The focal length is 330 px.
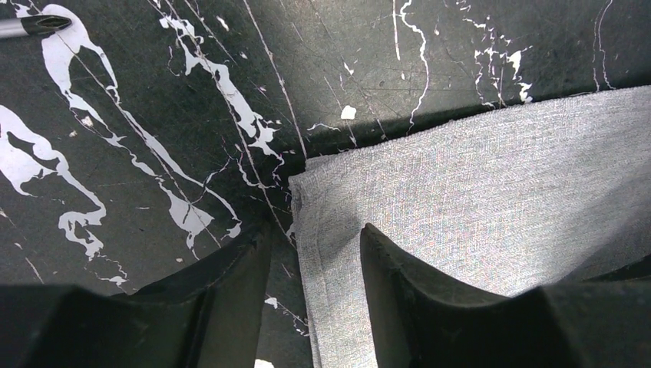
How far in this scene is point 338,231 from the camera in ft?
0.517

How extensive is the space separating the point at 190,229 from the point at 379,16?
0.115 metres

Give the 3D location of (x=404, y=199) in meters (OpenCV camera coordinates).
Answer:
(0.040, 0.006, 0.157)

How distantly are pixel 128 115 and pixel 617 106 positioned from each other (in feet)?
0.704

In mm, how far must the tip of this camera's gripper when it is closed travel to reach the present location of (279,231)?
17

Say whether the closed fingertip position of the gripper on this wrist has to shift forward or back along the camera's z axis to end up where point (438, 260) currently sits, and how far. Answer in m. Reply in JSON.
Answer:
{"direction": "forward", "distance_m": 0.026}

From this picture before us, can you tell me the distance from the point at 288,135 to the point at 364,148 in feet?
0.109

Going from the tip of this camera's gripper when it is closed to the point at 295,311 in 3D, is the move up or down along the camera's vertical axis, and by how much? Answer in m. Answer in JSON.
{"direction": "down", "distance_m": 0.049}

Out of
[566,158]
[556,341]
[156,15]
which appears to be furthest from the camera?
[566,158]

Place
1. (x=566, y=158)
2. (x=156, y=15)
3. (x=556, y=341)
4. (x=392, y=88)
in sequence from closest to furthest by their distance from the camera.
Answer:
(x=556, y=341) < (x=156, y=15) < (x=392, y=88) < (x=566, y=158)

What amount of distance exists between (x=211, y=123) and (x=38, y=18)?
2.32 inches

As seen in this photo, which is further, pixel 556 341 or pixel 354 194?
pixel 354 194

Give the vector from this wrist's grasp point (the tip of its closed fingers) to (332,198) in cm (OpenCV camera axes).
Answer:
(0.8, -1.2, -0.1)

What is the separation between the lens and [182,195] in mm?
136

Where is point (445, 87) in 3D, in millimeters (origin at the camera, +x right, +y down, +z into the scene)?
(53, -42, 139)

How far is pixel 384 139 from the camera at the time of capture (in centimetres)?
14.4

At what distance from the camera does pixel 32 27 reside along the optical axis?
10.0cm

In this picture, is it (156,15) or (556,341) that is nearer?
(556,341)

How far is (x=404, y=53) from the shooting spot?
0.427ft

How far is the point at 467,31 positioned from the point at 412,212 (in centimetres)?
8.1

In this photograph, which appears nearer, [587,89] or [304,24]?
[304,24]

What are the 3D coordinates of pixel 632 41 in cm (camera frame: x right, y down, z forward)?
(14.1, -6.6, 14.8)

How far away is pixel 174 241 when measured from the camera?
145 mm

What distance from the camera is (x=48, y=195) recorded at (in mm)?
125

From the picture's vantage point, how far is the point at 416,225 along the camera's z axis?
0.541 feet

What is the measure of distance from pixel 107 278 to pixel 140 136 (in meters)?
0.069

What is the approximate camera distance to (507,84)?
0.476ft
